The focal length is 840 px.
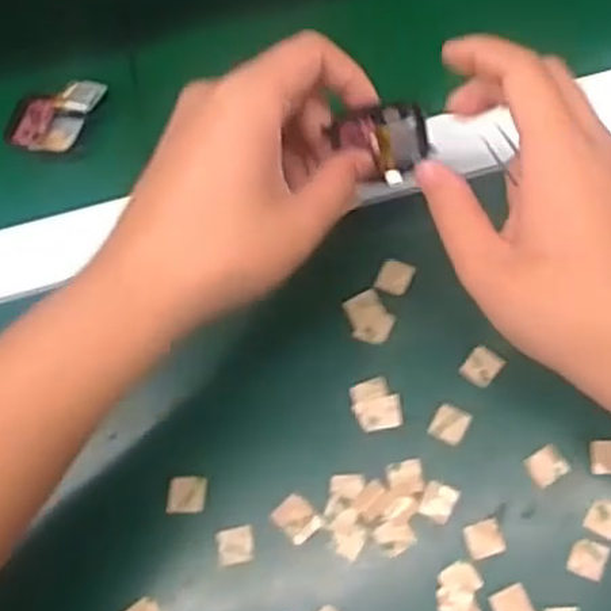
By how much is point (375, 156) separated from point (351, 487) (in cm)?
15.4

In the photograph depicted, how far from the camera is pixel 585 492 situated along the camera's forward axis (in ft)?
1.239

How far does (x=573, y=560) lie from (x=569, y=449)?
4.9cm

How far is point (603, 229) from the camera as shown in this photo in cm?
30.0

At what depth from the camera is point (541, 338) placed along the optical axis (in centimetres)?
31.2

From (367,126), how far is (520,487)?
0.181 metres

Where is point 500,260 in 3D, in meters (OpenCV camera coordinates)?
(0.075, -0.017, 0.317)

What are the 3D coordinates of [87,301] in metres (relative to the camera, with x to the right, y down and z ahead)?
(-0.078, -0.002, 0.332)

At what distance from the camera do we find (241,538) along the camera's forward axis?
0.407 meters

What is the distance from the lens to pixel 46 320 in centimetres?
33.5

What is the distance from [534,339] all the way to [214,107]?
0.492 ft

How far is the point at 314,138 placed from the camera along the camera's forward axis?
0.377 meters

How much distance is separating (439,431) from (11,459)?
0.182 metres

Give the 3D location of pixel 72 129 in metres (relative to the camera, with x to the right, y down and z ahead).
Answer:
(-0.126, -0.099, 0.499)

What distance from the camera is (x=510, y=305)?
31.6 cm

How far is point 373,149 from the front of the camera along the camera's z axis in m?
0.380

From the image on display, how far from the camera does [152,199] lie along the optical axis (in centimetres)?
33.8
